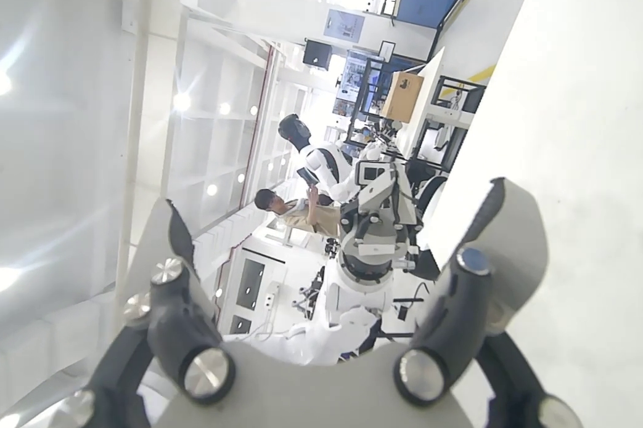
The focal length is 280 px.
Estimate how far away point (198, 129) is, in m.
4.629
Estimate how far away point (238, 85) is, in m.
5.212
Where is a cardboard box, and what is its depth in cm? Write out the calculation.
Position in the image: (406, 84)
Endpoints: (395, 119), (409, 73)
Apparent size = √((409 − 395)² + (119 − 73)²) = 48 px
Actual size ≈ 28.7 cm
Depth = focal length × actual size ÷ apparent size = 280 × 28.7 ÷ 48 = 167.4 cm
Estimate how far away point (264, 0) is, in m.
4.336
